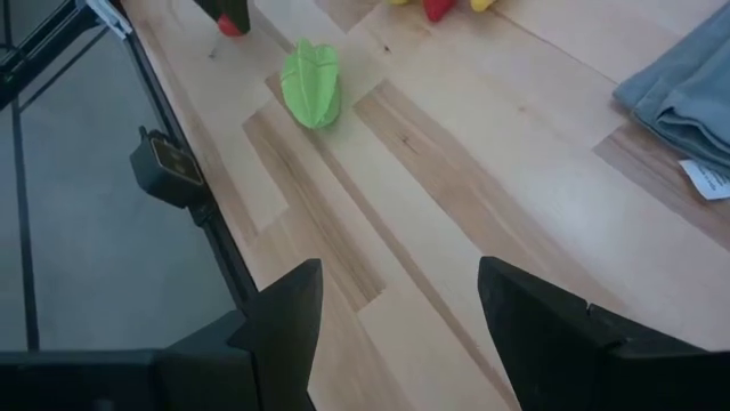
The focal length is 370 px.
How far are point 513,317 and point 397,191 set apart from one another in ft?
0.60

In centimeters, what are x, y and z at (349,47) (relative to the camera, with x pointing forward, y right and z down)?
(33.1, -1.5, -14.4)

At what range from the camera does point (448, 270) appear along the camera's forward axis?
231mm

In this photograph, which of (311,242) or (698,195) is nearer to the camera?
(698,195)

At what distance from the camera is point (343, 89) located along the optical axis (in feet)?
1.04

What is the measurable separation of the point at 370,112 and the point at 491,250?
0.475 ft

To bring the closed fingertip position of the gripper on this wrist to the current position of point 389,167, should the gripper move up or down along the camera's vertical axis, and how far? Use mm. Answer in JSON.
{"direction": "up", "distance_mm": 48}

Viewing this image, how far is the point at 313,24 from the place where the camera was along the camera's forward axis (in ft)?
1.19

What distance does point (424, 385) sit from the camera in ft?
0.70

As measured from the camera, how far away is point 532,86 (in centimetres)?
25.2

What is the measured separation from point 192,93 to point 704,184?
434 mm

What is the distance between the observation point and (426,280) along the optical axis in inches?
9.21

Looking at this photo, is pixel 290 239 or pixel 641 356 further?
pixel 290 239

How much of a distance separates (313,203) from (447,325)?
13.4 cm

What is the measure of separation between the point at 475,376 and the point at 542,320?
151mm

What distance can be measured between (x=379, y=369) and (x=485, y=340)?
6.6 cm

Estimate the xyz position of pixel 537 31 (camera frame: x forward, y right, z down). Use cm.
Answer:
(26.5, 12.3, -12.7)

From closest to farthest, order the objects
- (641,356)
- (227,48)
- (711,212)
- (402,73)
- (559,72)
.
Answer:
(641,356) → (711,212) → (559,72) → (402,73) → (227,48)

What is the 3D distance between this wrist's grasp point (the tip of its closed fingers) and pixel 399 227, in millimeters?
144

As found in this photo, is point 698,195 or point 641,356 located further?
point 698,195

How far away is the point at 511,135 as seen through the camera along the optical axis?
0.24m

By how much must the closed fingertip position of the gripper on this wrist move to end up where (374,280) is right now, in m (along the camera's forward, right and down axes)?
(0.137, -0.005, 0.029)

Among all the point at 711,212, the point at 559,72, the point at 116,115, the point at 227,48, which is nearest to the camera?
the point at 711,212

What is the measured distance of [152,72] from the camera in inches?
17.57

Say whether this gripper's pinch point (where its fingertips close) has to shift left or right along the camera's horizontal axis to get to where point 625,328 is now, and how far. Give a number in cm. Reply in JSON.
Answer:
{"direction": "right", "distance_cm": 3.4}

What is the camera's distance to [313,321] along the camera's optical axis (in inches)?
3.62

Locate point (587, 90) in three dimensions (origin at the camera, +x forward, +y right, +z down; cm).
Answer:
(23.6, 14.2, -7.5)
